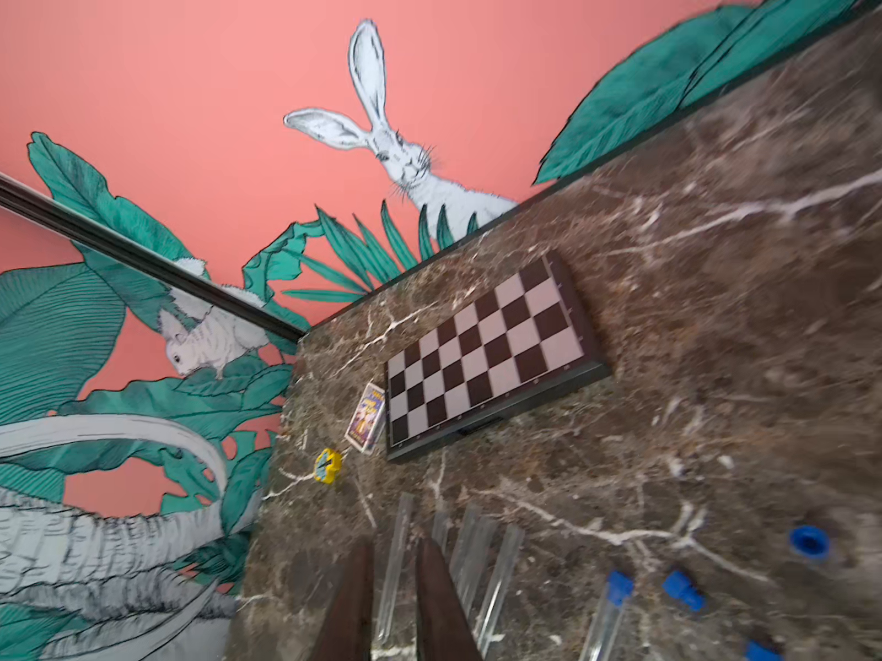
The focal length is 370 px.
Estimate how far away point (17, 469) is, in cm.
56.8
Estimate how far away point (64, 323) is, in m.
0.654
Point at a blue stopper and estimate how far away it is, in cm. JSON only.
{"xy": [810, 540], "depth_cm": 21.8}
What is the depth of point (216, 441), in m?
0.776
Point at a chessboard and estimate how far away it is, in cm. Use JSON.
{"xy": [512, 354], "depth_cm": 39.8}
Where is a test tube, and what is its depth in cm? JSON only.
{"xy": [619, 584], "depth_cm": 27.4}
